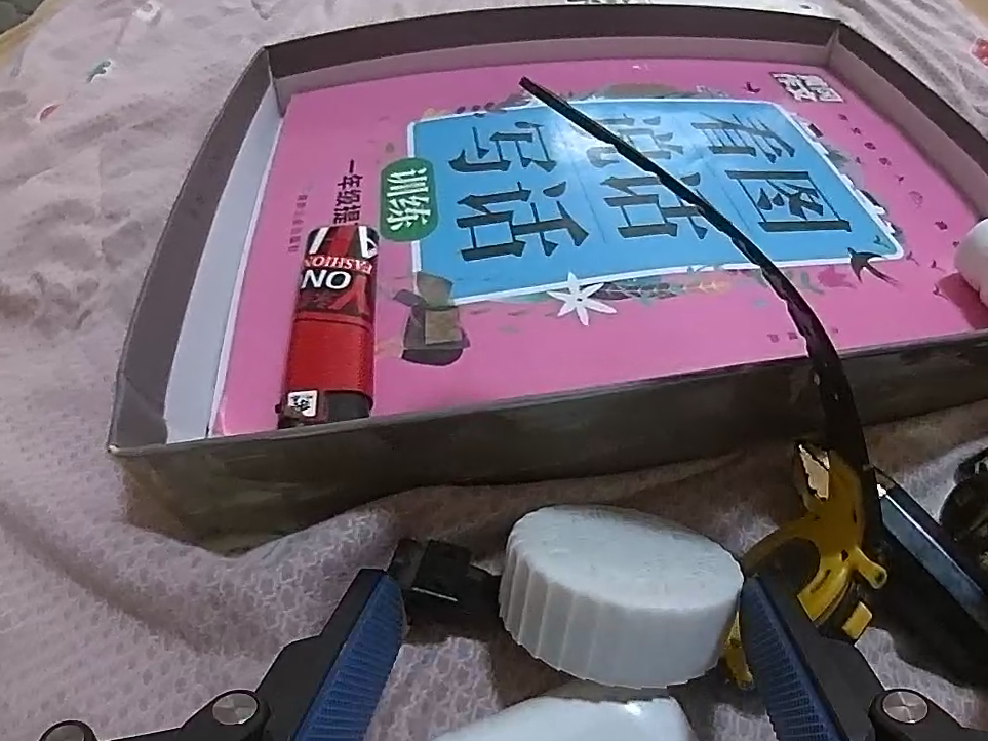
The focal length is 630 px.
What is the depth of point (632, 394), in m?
0.13
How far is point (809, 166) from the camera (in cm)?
23.2
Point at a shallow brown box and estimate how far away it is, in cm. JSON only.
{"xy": [342, 457], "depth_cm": 12.5}
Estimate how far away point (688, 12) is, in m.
0.27
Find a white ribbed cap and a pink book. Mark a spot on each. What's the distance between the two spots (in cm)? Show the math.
White ribbed cap: at (619, 606), depth ≈ 10.8 cm
Pink book: at (670, 287), depth ≈ 18.4 cm
Difference in the image plane ≈ 7.4 cm
Depth difference = 18.4 − 10.8 = 7.6 cm
Distance = √(difference in the image plane² + depth difference²) = √(7.4² + 7.6²) = 10.6 cm
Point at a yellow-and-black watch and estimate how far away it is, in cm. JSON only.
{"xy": [834, 554], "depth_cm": 12.5}
